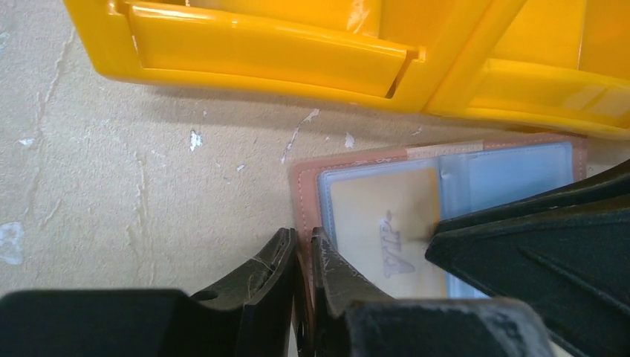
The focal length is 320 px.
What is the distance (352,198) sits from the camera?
6.24 inches

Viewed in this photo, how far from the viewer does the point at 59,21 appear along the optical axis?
125 millimetres

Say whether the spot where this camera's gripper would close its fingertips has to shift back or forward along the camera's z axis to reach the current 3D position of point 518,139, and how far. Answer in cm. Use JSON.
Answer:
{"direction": "forward", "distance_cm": 2.7}

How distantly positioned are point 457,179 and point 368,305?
0.499ft

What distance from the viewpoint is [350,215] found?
0.521ft

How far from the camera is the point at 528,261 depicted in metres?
0.12

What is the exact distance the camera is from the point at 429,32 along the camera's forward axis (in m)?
0.11

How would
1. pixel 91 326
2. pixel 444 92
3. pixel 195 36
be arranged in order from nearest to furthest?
pixel 91 326
pixel 195 36
pixel 444 92

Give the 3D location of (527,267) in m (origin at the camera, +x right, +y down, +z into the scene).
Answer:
(0.080, 0.033, 0.121)

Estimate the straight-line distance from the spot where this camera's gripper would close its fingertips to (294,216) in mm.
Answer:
11

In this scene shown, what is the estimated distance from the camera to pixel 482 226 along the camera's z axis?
13.0cm

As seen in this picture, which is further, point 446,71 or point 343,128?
point 343,128

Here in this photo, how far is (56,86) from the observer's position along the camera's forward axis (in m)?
0.13

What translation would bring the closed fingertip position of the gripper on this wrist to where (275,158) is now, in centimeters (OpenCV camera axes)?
(-1.3, -3.6, 0.1)

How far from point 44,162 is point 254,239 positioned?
3.58 inches

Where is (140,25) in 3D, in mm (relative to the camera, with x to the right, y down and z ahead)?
(-56, -48, 98)

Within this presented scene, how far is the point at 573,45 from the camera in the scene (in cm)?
17.7

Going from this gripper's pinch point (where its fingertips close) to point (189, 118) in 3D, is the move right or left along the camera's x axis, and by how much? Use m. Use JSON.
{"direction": "left", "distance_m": 0.050}

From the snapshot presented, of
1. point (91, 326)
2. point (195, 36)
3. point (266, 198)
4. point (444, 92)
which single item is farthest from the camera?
point (266, 198)

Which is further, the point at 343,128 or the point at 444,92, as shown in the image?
the point at 343,128

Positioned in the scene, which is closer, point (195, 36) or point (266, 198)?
point (195, 36)

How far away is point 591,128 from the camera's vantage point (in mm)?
148

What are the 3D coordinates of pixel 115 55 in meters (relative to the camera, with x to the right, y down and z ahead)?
(-0.066, -0.041, 0.101)

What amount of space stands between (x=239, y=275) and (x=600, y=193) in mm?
138

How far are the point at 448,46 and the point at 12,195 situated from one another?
17.6 cm

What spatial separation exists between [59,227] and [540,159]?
23.9 centimetres

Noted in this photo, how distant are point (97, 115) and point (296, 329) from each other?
127mm
